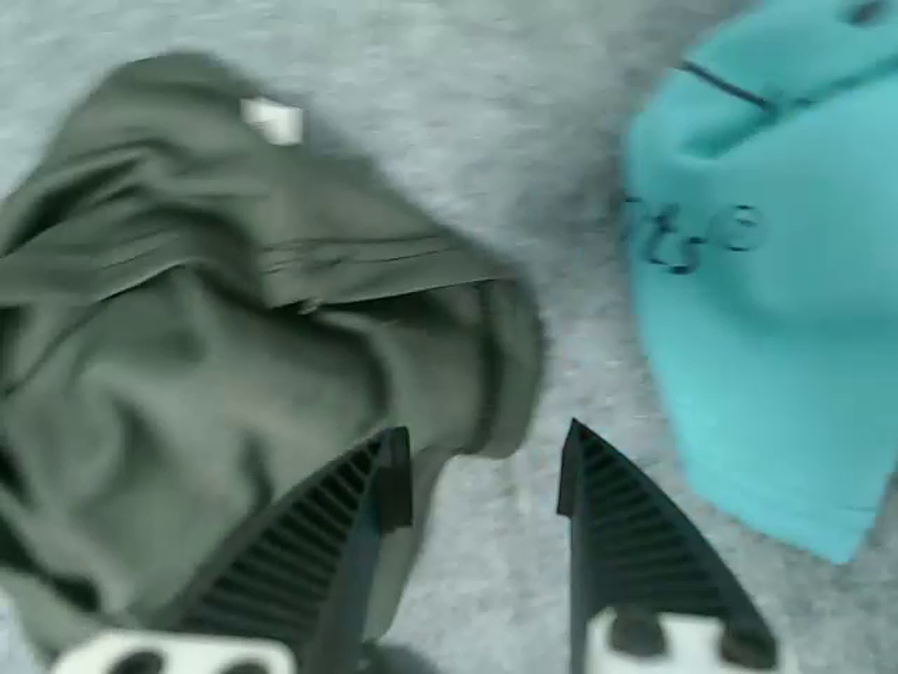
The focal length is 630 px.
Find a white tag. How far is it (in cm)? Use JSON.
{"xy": [278, 122], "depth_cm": 20.6}
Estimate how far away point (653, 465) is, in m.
0.202
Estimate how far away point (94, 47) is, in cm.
21.9
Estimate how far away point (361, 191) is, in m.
0.194
